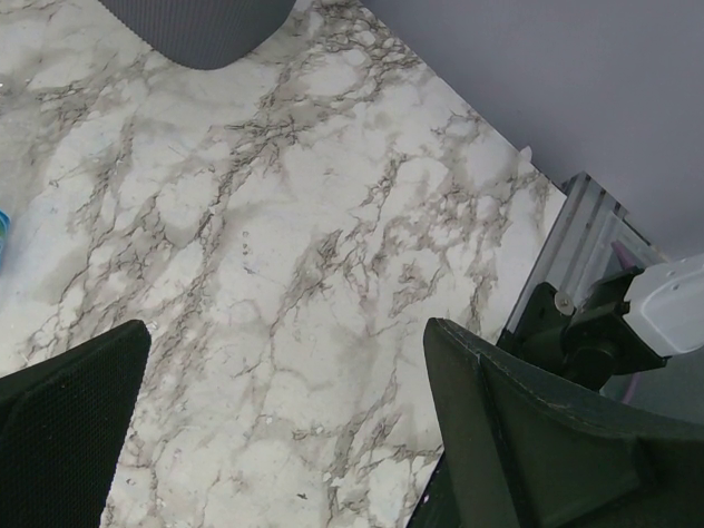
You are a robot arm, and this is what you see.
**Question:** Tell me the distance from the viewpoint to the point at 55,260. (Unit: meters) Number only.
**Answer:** 0.361

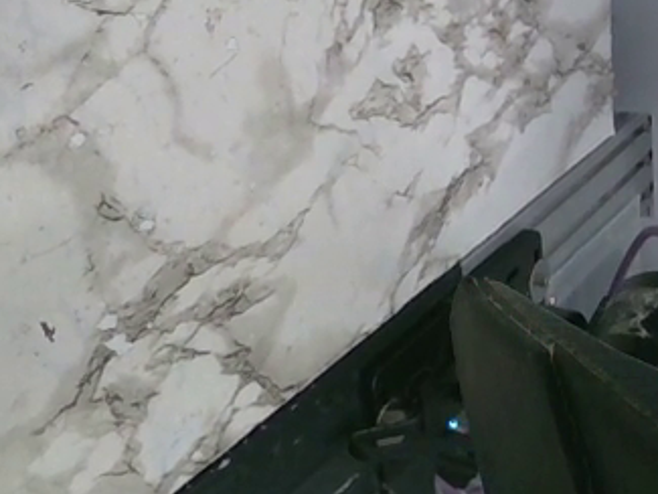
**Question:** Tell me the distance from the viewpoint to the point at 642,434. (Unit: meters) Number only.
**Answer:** 0.088

